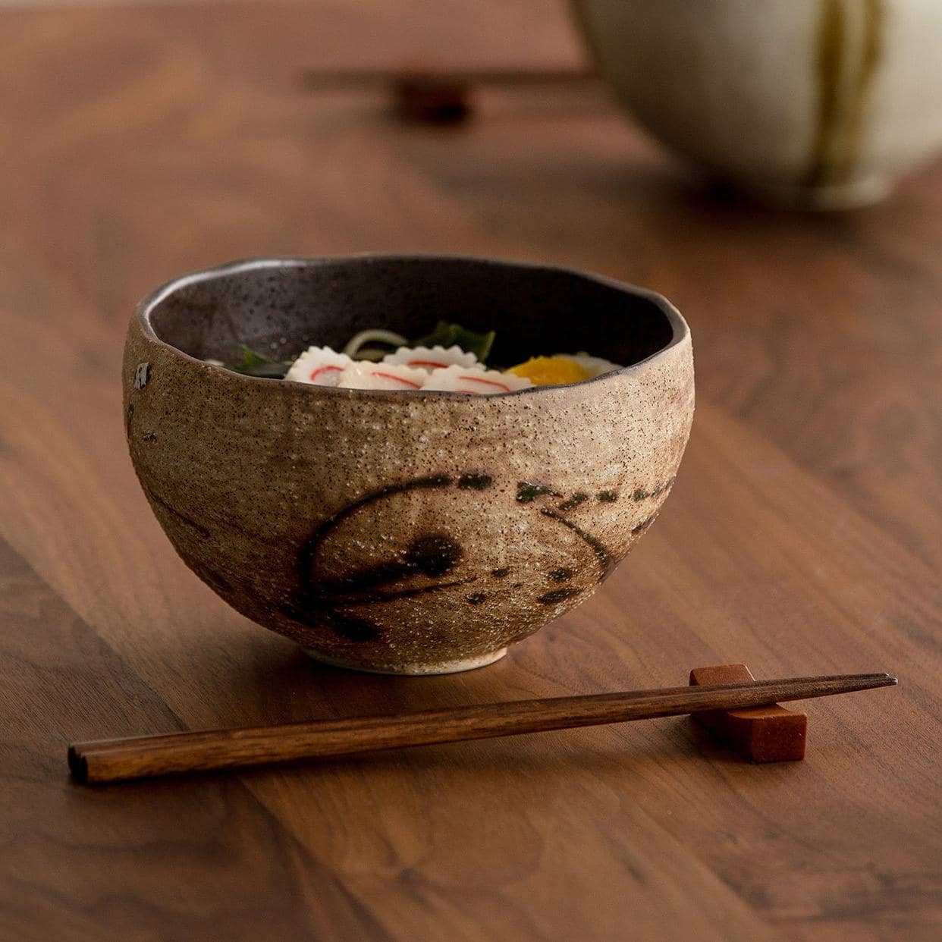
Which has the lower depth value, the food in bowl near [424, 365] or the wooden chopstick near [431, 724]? wooden chopstick
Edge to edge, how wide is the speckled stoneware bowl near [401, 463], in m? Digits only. 0.142
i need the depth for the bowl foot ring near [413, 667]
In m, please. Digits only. 0.617
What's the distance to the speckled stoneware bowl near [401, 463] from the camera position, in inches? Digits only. 22.1
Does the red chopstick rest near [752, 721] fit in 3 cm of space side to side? Yes.
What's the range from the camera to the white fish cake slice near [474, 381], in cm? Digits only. 63.3
